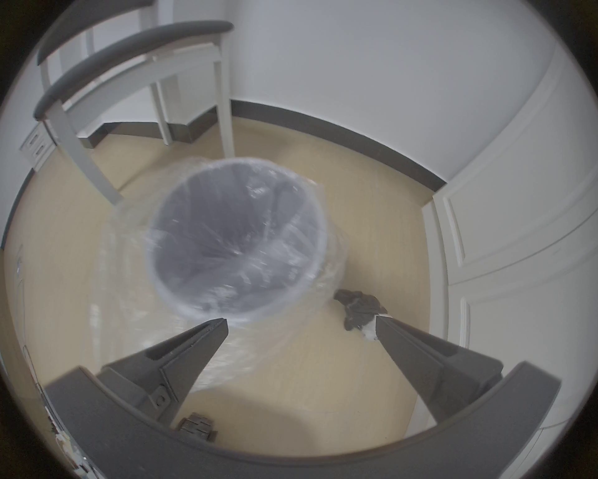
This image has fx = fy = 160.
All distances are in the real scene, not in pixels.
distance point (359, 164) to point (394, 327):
752mm
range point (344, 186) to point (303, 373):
612mm
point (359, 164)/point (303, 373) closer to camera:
point (303, 373)
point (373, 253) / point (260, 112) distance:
795mm
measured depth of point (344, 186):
591mm
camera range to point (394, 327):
72mm
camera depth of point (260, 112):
636mm
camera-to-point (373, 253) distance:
492mm
